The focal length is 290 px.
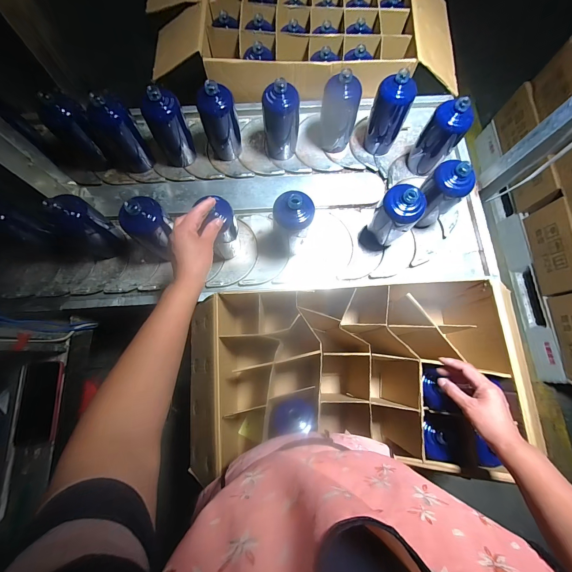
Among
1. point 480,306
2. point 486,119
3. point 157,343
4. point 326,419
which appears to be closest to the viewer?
point 157,343

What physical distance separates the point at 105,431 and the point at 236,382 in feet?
1.376

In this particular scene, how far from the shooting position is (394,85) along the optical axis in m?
0.616

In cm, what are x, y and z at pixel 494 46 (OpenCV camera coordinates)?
(95.5, -109.6, 132.7)

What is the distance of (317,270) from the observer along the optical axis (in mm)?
697

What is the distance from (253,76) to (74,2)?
39.8 cm

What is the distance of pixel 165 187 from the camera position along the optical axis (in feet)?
2.406

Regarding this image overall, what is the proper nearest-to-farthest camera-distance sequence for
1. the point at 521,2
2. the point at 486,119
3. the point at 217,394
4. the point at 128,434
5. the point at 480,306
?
the point at 128,434 < the point at 217,394 < the point at 480,306 < the point at 521,2 < the point at 486,119

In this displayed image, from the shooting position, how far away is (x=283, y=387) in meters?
0.674

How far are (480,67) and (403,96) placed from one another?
127.8 cm

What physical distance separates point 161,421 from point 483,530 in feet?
1.049

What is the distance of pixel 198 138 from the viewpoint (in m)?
0.768

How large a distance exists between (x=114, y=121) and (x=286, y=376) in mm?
675

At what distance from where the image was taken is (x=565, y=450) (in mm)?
1231

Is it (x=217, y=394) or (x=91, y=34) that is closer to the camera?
(x=217, y=394)

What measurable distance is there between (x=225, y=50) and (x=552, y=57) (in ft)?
4.100

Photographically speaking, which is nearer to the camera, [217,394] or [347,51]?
[217,394]

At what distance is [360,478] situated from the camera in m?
0.279

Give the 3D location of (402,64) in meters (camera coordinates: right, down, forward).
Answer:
(0.290, -0.552, 0.721)

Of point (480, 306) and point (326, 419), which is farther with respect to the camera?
point (326, 419)

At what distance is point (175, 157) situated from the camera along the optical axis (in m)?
0.732

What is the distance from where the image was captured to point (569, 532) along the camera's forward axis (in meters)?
0.322

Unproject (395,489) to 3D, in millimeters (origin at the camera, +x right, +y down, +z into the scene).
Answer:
(99, 183, 260)
